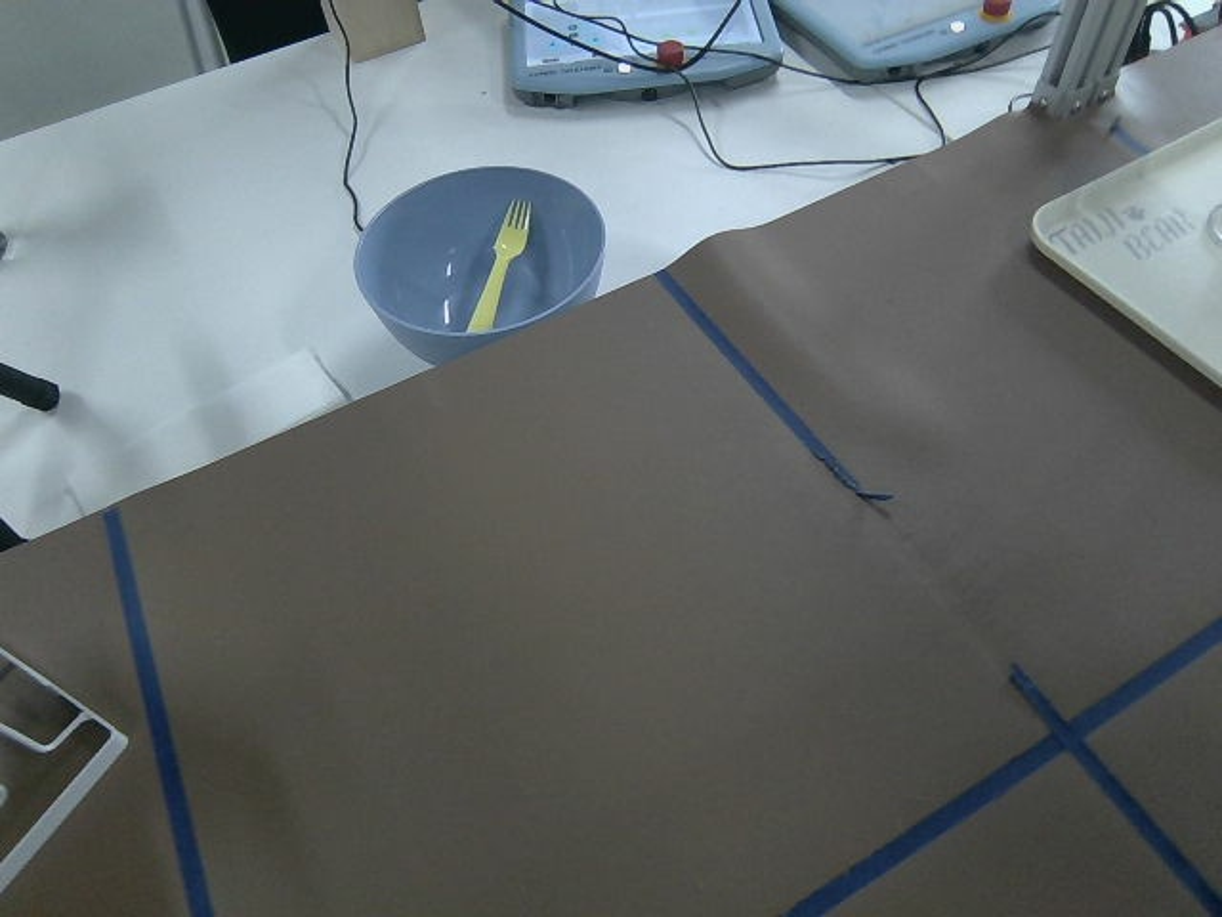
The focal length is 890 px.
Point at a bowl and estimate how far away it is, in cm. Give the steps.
Location: (426, 247)
Edge pixels: (368, 303), (591, 202)
Apparent size = √((591 - 368)² + (303 - 202)²) = 245 px
True size ≈ 19.3 cm
Distance from the camera = focal length · true size / apparent size = 890 · 19.3 / 245 = 70.1 cm
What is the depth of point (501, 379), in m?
0.597
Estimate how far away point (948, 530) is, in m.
0.514
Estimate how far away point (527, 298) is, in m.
0.734
